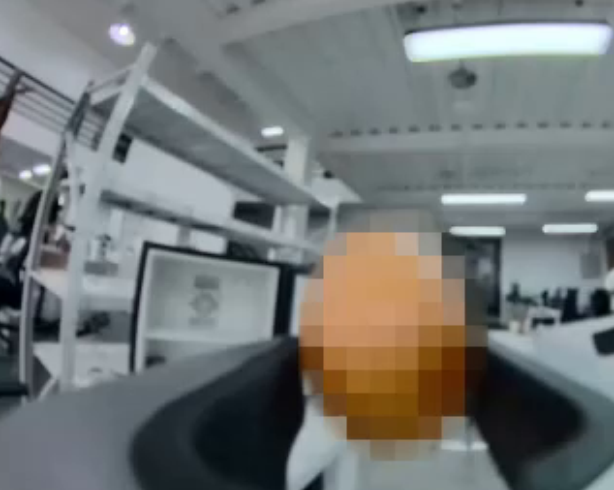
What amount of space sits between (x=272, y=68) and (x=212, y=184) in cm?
278.6

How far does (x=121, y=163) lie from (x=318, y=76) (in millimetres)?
5793

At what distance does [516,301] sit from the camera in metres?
4.836

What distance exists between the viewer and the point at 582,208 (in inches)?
154.02

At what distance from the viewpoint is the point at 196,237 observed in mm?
4981

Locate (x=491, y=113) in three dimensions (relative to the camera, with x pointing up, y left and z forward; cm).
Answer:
(124.5, -172.7, 222.1)

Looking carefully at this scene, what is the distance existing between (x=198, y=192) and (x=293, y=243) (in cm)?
310.1

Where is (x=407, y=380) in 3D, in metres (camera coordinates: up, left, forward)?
(-0.040, -0.027, 0.079)

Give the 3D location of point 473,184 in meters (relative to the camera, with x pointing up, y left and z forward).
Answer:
(0.924, -2.660, 4.109)

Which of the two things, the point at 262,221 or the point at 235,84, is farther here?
the point at 262,221

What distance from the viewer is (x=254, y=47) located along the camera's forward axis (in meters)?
2.062

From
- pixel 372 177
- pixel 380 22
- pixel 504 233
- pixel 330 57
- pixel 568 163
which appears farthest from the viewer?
pixel 504 233

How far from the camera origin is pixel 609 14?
80.3 centimetres

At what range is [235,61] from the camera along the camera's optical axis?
201.8 cm

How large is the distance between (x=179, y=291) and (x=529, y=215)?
19.941ft

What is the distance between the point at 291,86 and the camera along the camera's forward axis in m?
2.514

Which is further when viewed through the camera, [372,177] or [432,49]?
[372,177]

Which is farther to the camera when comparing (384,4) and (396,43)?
(396,43)

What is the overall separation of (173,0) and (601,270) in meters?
7.516

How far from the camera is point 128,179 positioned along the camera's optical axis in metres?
5.882

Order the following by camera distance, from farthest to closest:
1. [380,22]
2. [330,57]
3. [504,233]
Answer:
1. [504,233]
2. [330,57]
3. [380,22]

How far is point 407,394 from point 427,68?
2.467 m

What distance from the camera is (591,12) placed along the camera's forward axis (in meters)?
0.860
